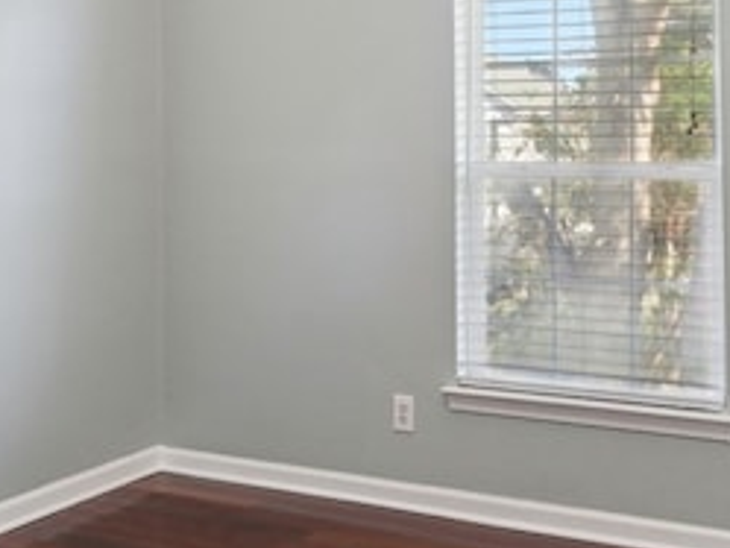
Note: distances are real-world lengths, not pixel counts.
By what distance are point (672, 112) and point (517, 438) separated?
1.17 metres

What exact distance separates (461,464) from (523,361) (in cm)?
41

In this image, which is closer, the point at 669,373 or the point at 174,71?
the point at 669,373

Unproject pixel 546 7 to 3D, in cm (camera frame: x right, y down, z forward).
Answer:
(60, -88, 350)

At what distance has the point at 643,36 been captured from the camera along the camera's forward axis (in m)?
3.35

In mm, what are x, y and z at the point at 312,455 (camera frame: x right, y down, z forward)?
(-183, 643, 4052)

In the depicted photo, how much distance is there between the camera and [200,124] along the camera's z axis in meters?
4.17

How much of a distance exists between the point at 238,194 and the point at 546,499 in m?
1.55

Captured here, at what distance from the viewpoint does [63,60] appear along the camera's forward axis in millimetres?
3849

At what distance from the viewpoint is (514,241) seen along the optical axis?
3.66 metres

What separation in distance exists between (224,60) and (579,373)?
1.74m

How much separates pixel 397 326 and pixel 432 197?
0.47 m

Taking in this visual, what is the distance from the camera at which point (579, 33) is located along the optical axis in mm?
3459

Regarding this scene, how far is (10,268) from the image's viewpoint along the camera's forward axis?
12.2ft

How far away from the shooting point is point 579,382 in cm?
359

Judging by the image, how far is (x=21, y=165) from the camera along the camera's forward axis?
12.3 ft

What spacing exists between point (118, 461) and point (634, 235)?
2091 millimetres

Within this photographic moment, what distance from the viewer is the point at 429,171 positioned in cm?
370

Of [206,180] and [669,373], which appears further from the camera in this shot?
[206,180]

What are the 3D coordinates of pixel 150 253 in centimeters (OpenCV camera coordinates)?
(-82, -9, 428)
